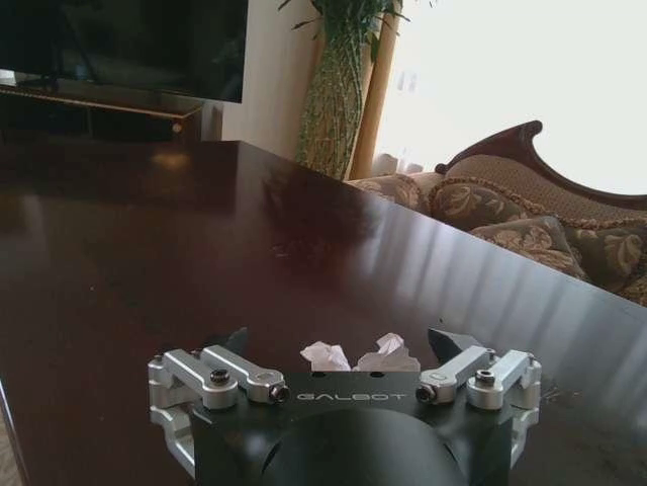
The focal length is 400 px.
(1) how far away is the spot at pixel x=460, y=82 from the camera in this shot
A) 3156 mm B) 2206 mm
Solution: B
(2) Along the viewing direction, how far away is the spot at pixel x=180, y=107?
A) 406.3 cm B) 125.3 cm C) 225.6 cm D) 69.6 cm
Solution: C
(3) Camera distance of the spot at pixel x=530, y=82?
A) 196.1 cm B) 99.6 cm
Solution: A
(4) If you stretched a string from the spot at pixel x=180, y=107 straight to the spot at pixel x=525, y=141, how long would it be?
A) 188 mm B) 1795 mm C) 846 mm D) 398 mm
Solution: B
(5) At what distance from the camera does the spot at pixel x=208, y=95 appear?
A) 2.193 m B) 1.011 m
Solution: A
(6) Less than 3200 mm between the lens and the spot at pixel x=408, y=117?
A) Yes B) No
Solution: A
